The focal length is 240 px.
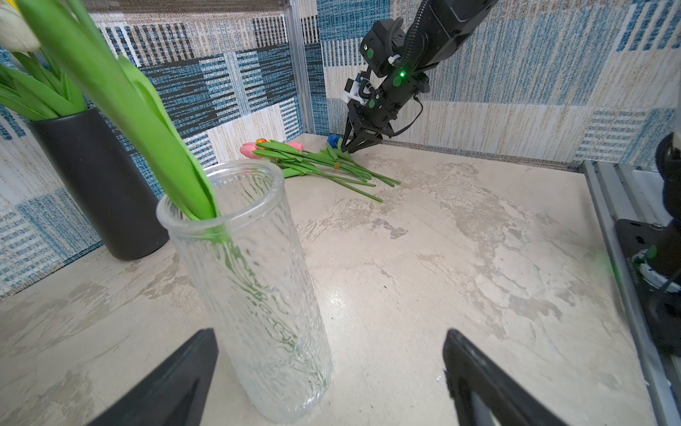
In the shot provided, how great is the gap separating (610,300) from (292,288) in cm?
35.4

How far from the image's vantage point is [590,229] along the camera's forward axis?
13.52 inches

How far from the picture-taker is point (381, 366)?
0.771 ft

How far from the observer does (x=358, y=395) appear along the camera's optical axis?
0.716 feet

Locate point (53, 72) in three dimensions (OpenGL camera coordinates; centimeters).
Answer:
(-33.0, 14.9, -28.6)

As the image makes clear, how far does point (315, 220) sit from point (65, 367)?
0.353m

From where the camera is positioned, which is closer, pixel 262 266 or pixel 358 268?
pixel 262 266

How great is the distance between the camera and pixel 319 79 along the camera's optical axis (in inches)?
30.10

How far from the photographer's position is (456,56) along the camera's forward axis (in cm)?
52.9

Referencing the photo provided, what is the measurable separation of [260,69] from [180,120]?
0.265m

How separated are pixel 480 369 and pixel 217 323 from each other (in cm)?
13.8

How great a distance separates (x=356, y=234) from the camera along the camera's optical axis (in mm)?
392

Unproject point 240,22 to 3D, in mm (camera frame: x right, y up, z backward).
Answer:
(-217, 431, -602)

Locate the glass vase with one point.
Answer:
[258, 295]

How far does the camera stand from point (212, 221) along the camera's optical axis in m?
0.110

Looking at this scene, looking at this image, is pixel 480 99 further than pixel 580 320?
Yes

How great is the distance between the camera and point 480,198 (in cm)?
43.1

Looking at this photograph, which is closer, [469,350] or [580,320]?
[469,350]
